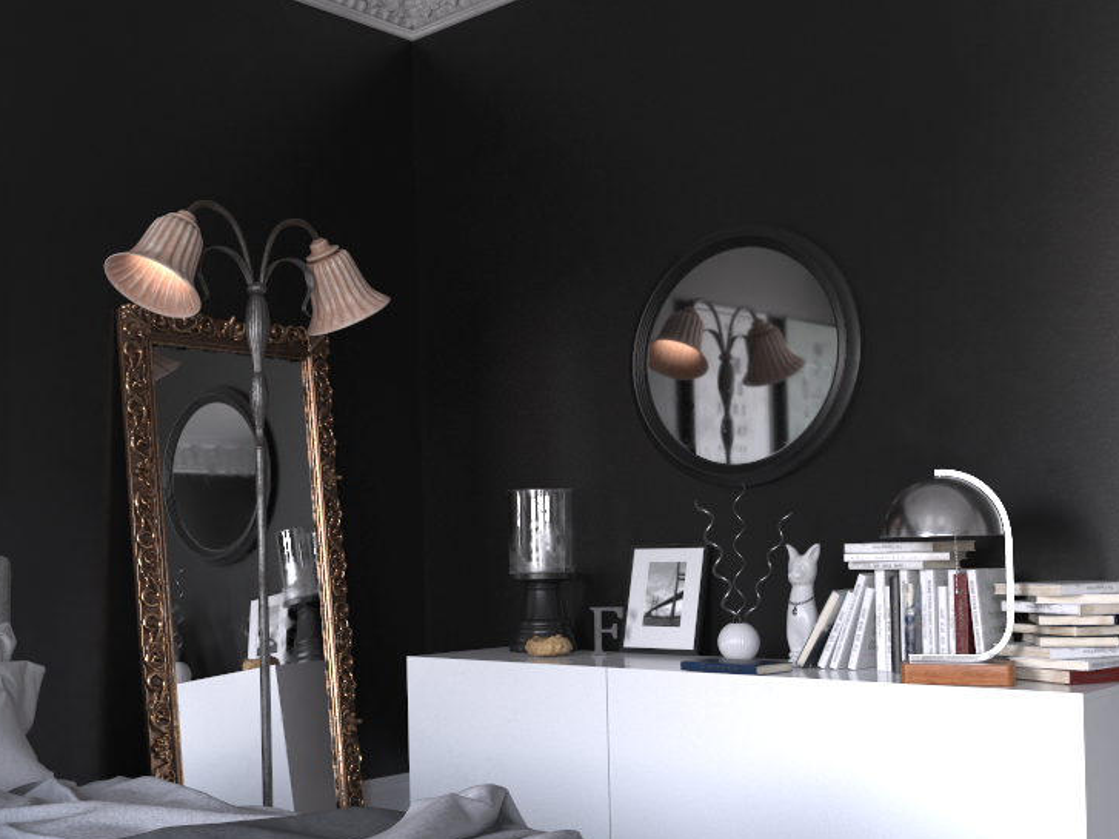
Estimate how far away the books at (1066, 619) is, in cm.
383.1
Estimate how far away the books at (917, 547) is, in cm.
419.9
